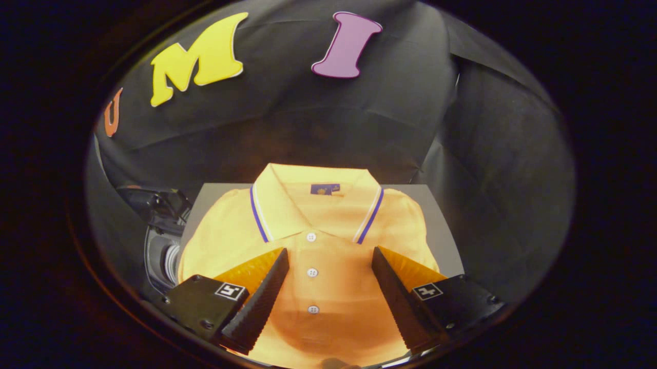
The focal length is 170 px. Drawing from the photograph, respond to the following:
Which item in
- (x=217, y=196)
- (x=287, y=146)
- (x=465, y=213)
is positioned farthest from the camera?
(x=287, y=146)

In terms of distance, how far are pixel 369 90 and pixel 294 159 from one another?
0.383 m

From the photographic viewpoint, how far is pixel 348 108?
467mm

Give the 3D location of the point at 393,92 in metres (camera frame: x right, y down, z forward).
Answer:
(0.176, -0.313, 0.381)

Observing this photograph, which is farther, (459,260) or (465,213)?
(465,213)

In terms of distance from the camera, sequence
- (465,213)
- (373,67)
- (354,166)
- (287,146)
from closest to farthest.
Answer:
1. (373,67)
2. (465,213)
3. (287,146)
4. (354,166)

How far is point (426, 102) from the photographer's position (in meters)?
0.354

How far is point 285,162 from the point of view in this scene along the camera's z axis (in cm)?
60.6

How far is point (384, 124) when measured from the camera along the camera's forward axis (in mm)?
470

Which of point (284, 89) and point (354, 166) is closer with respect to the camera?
point (284, 89)

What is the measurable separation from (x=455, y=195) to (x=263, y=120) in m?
0.655

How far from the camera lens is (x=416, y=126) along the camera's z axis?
1.396ft

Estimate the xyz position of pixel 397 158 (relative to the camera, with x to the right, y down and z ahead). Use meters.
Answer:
(0.219, -0.111, 0.531)

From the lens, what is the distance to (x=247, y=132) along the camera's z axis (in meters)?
0.451

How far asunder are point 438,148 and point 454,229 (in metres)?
0.315

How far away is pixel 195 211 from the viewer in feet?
0.565

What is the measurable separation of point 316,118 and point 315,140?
0.093 m

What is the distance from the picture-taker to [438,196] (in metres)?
0.480

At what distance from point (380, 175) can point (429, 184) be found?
0.637ft

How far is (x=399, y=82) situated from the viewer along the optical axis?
1.144ft

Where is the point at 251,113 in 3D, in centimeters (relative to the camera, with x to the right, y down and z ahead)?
(-24.0, -24.7, 40.0)

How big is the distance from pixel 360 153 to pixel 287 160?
0.270 m

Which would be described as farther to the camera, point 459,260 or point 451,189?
point 451,189
